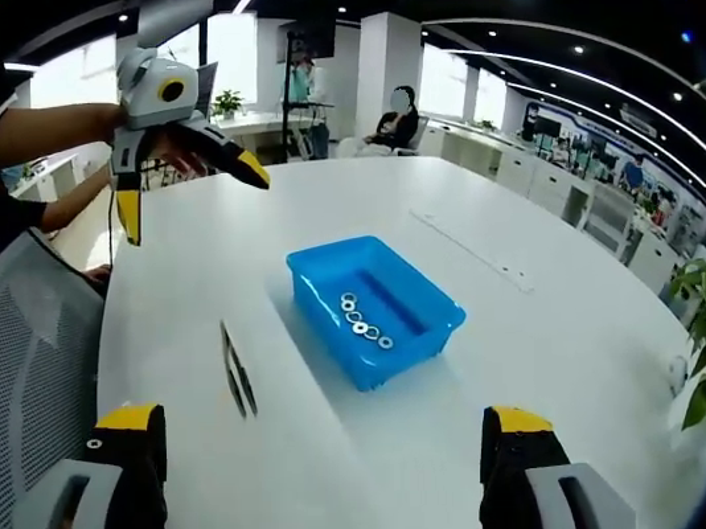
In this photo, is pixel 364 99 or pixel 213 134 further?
pixel 364 99

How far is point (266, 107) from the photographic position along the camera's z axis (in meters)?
3.491

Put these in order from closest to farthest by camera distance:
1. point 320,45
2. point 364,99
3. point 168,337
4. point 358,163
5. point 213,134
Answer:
point 213,134
point 168,337
point 358,163
point 320,45
point 364,99

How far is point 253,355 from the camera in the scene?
9.81 inches

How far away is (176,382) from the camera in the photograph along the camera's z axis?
20.6 cm

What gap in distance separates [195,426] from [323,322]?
154mm

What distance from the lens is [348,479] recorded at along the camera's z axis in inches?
6.40

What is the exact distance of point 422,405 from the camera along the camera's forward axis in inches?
8.79

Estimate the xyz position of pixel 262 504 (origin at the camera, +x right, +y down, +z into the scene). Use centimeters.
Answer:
(-6.0, 16.9, 13.5)

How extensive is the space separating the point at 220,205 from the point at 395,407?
0.517 meters

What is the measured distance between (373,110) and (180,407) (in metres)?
4.367

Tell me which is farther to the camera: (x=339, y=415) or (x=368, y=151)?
(x=368, y=151)

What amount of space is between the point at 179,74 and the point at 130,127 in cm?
6.8

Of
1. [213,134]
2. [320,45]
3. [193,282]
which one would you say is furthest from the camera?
[320,45]

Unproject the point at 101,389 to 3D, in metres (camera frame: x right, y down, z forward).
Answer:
(-0.251, 0.122, 0.173)

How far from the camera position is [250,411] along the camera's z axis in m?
0.200

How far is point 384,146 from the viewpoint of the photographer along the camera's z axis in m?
2.224

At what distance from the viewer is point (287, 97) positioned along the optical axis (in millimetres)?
1675

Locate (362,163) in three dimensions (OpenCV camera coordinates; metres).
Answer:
(0.037, -0.339, 0.895)

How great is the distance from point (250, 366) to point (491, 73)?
21.552ft

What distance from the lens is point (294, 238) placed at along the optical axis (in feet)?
1.448

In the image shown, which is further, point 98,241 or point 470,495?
point 98,241

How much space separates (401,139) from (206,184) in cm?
196.1
